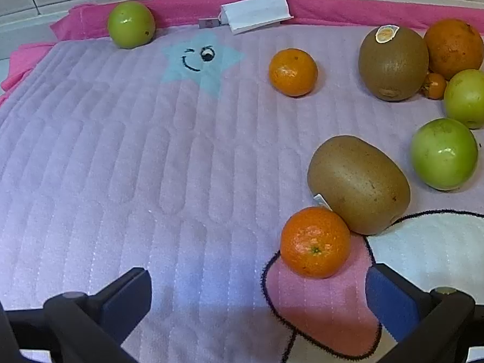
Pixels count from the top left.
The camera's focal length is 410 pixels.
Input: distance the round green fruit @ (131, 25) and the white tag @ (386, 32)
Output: About 228 mm
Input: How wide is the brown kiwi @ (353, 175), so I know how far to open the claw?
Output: About 64 mm
